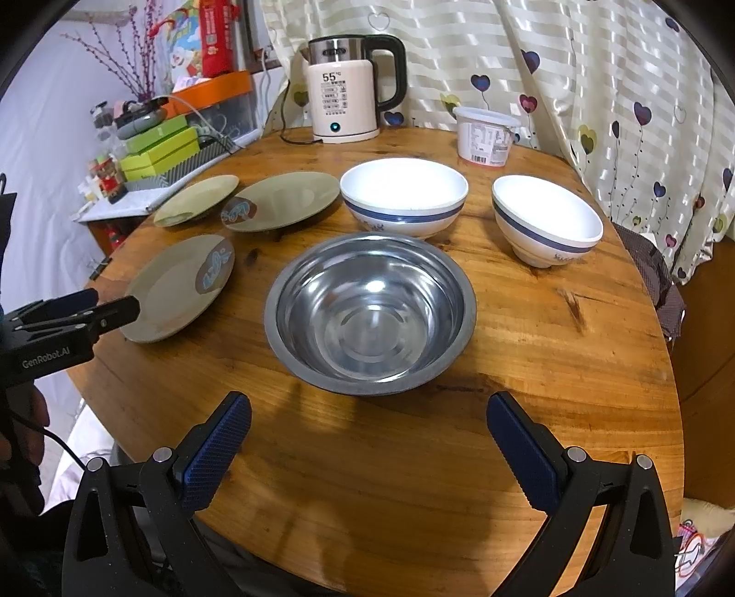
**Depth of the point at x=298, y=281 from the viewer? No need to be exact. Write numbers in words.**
Nineteen centimetres.

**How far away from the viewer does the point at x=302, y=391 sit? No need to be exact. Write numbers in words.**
Seventeen centimetres.

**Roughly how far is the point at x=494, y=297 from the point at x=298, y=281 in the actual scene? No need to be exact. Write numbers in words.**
Fifteen centimetres.

